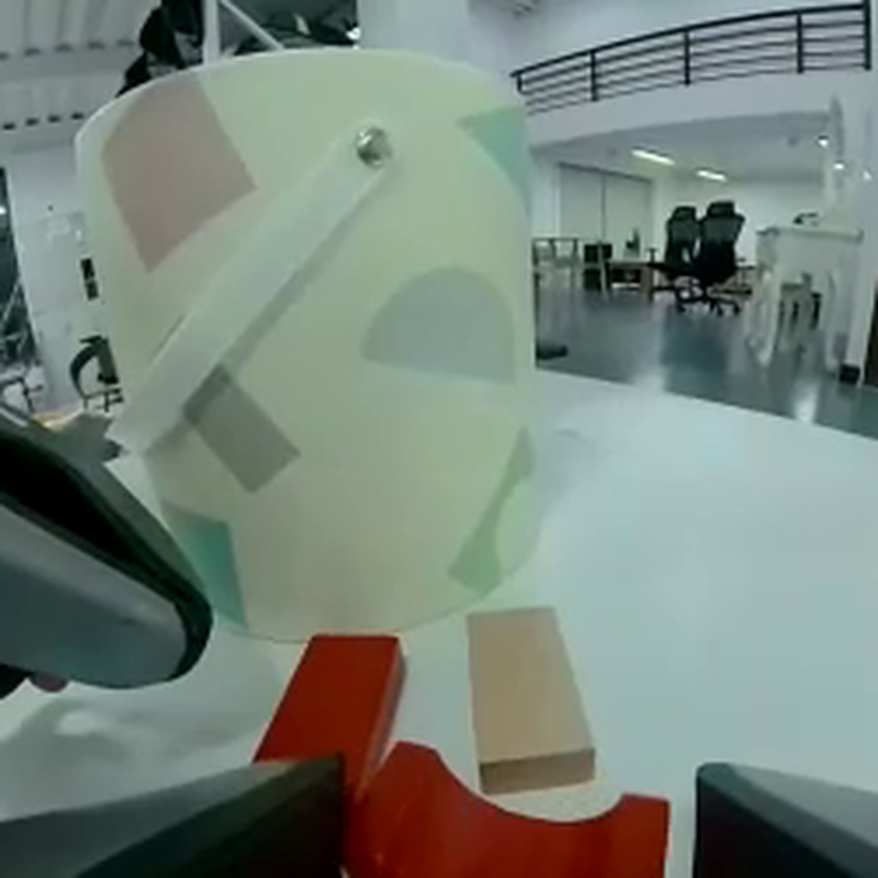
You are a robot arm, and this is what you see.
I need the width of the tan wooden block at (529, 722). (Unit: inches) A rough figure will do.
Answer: approximately 1 inch
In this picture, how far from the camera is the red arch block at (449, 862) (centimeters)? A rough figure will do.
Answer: approximately 9 centimeters
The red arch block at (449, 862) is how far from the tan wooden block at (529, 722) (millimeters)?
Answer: approximately 49 millimeters
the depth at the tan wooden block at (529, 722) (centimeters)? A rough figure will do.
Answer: approximately 13 centimeters
